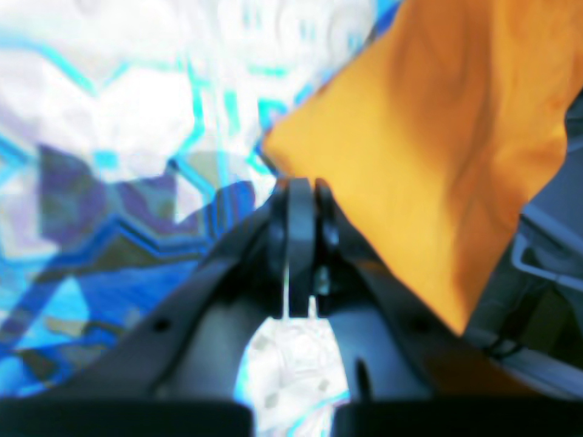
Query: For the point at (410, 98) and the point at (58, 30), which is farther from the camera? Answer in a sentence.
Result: The point at (410, 98) sits farther back.
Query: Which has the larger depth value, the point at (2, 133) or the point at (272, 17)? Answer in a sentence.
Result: I'd go with the point at (272, 17).
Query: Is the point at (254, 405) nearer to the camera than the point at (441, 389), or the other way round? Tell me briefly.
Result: Going with the point at (441, 389).
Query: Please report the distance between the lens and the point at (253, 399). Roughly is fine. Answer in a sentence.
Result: It's roughly 15 cm from the lens.
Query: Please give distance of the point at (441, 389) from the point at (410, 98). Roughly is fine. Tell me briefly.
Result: 13 cm or so.
